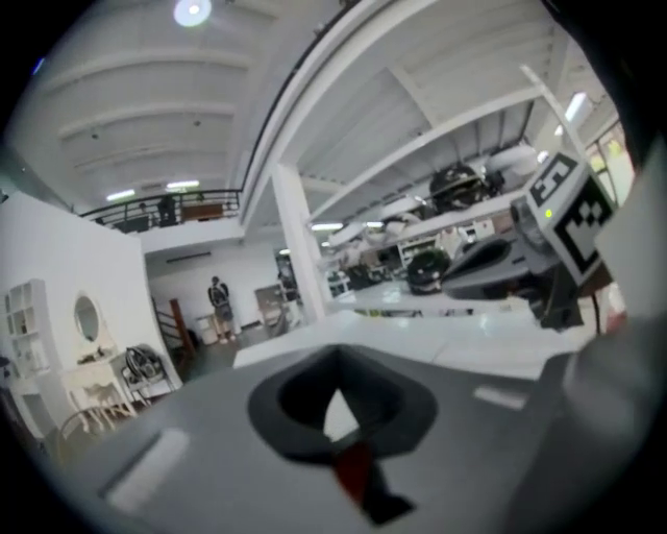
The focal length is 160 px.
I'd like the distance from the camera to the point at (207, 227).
2.74 m
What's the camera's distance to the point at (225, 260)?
3.82 m
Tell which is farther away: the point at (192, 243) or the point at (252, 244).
The point at (252, 244)
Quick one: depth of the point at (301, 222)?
1.54 m
